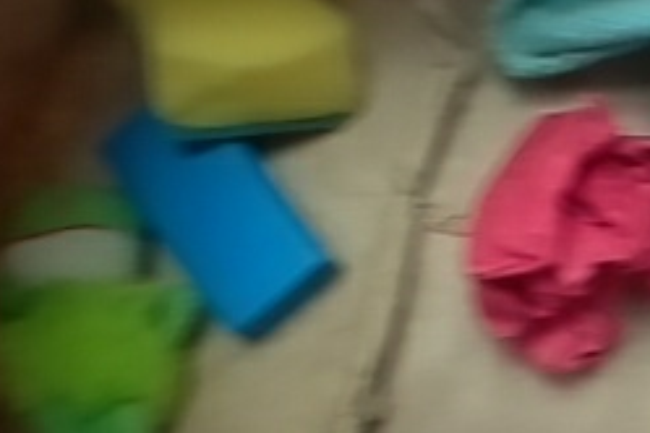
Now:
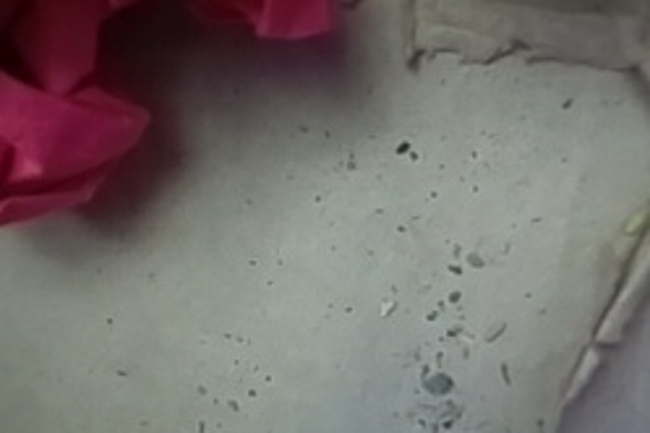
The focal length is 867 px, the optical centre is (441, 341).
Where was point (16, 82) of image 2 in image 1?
[591, 316]
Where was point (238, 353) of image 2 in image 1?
[645, 423]
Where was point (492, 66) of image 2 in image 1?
out of view
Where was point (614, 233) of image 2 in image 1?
out of view
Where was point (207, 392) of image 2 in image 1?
out of view
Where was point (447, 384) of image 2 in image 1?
out of view
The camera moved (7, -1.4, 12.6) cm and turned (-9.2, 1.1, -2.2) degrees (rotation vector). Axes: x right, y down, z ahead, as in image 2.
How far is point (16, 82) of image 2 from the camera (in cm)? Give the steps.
Same point in image 1: (591, 316)
Lens distortion: too large to triangulate
Depth by eye: about 7.6 cm
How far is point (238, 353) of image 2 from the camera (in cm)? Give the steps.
Same point in image 1: (645, 423)
Lens distortion: small
Without the rotation = (645, 423) rotated by (9.2, -1.1, 2.2) degrees = (626, 291)
Shift in x = 626 - 238 = 388 px
Pixels from centre = 626 - 441 = 185 px
Depth = (focal length * move right - pixels from centre * move ahead) / shift = (867 * 7 - 185 * 12.6) / 388 = (6069 - 2331) / 388 = 3738 / 388 = 9.6 cm
